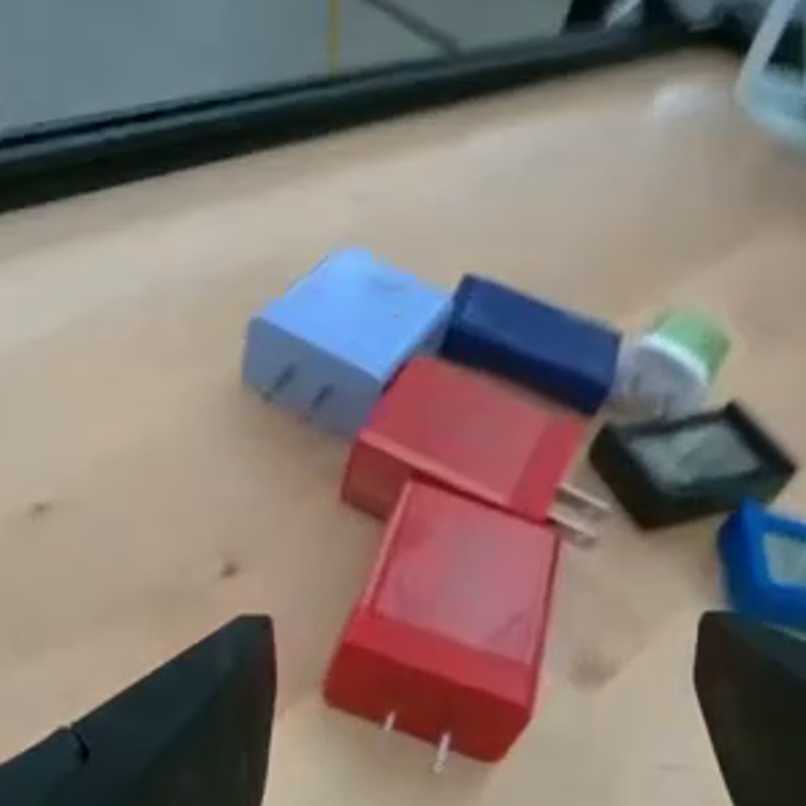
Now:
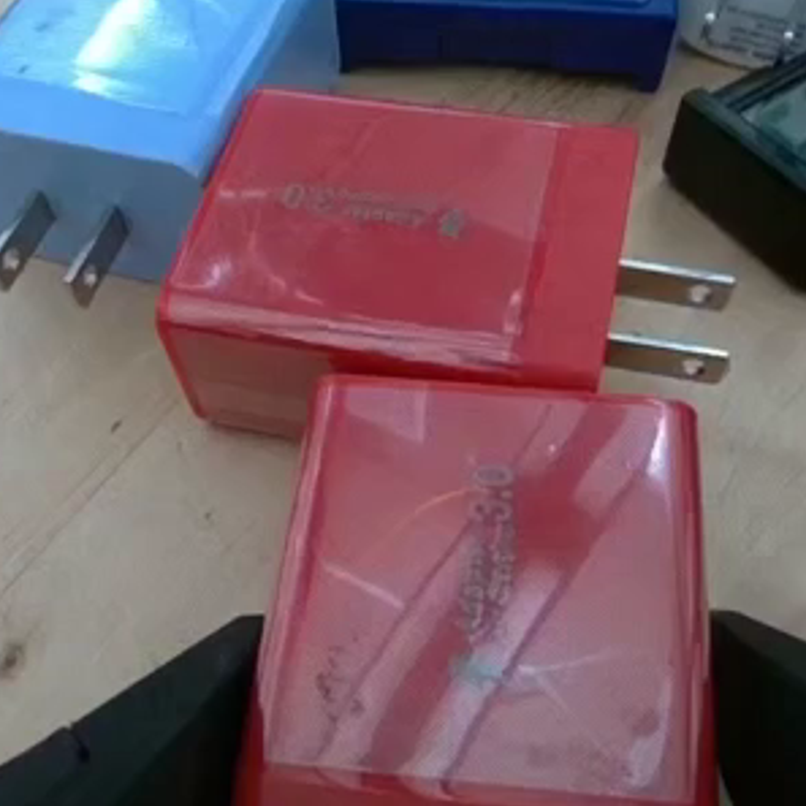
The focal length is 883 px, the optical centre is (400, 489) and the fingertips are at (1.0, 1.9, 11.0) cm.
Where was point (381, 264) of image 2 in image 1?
[458, 446]
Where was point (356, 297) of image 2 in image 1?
[445, 455]
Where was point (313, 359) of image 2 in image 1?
[417, 475]
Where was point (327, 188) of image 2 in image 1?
[441, 409]
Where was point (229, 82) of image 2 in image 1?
[399, 348]
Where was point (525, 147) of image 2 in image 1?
[531, 420]
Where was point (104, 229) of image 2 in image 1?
[321, 393]
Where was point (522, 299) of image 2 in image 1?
[516, 482]
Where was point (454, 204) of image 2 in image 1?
[494, 433]
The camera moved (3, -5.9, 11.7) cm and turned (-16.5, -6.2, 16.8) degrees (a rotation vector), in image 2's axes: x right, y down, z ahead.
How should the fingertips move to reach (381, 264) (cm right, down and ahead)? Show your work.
Same point in image 1: (458, 446)
Lens distortion: small
With the camera's turn undone = (458, 446) rotated by (16.5, 6.2, -16.8) degrees = (506, 150)
Shift in x = 506 - 381 = 125 px
Pixels from centre = 506 - 400 = 106 px
Depth = (focal length * move right - pixels from centre * move ahead) / shift = (883 * 3 - 106 * 11.7) / 125 = (2649 - 1240.2) / 125 = 1408.8 / 125 = 11.3 cm
Right of the camera = (x - centre x) * depth / focal length = (381 - 400) * 11.3 / 883 = -0.2 cm
Down from the camera = (y - centre y) * depth / focal length = (264 - 489) * 11.3 / 883 = -2.9 cm
Offset = (right, down, depth) - fingertips = (-0.2, -2.9, 11.3) - (1.0, 1.9, 11.0) = (-1.2, -4.8, 0.3) cm
Between the fingers? no
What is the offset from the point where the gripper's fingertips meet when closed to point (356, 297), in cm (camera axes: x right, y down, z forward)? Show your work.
Same point in image 1: (445, 455)
Lens distortion: small
With the camera's turn undone = (445, 455) rotated by (16.5, 6.2, -16.8) degrees = (495, 164)
Shift in x = 495 - 356 = 139 px
Pixels from centre = 495 - 400 = 95 px
Depth = (focal length * move right - pixels from centre * move ahead) / shift = (883 * 3 - 95 * 11.7) / 139 = (2649 - 1111.5) / 139 = 1537.5 / 139 = 11.1 cm
Right of the camera = (x - centre x) * depth / focal length = (356 - 400) * 11.1 / 883 = -0.6 cm
Down from the camera = (y - centre y) * depth / focal length = (297 - 489) * 11.1 / 883 = -2.4 cm
Offset = (right, down, depth) - fingertips = (-0.6, -2.4, 11.1) - (1.0, 1.9, 11.0) = (-1.6, -4.3, 0.1) cm
Between the fingers? no
